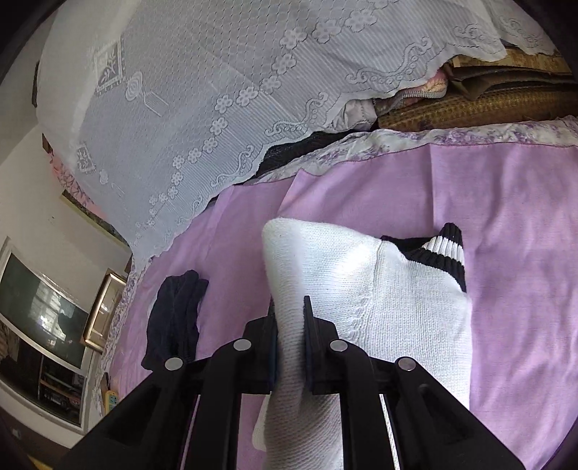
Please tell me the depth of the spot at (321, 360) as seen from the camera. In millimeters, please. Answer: 77 millimeters
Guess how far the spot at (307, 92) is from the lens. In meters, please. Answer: 0.349 meters
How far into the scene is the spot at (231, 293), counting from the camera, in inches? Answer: 14.8 inches
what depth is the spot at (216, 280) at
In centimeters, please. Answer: 41.3 centimeters
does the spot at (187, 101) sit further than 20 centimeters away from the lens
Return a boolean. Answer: true
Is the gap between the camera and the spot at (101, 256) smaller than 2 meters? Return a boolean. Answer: true
